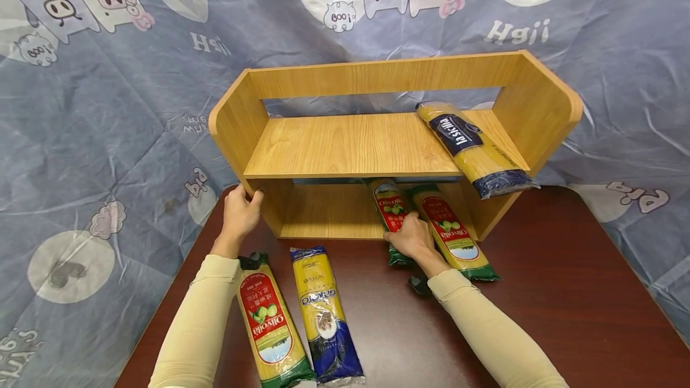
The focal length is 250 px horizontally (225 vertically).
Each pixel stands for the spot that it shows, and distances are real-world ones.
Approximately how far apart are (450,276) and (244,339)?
407 millimetres

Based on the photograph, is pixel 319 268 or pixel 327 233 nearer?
pixel 319 268

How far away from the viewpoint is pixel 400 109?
55.5 cm

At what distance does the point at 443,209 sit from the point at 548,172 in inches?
12.20

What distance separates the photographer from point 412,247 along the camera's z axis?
477 millimetres

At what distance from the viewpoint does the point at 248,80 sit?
19.15 inches

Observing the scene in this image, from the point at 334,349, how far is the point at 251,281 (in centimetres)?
23.4

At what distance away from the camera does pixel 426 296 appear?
52.6 cm

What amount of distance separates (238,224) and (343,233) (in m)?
0.274

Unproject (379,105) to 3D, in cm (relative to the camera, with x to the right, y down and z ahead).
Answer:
(9.0, -21.1, 54.8)

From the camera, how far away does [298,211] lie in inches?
28.01

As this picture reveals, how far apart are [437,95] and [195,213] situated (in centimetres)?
73.3

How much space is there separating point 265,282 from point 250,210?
199mm

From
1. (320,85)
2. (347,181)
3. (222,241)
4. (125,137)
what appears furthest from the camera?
(347,181)

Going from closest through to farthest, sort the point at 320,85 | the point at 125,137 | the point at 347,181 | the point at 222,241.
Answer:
the point at 222,241
the point at 320,85
the point at 125,137
the point at 347,181

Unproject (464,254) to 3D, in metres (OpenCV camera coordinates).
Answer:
(0.271, 0.142, 0.545)

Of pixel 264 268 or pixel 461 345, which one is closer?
pixel 461 345

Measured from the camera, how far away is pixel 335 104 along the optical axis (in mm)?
582

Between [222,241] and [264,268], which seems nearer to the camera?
[222,241]

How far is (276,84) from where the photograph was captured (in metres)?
0.502

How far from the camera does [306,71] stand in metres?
0.477

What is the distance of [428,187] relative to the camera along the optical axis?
69.6 cm

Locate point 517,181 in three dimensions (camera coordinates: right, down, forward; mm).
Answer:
(244, -20, 347)
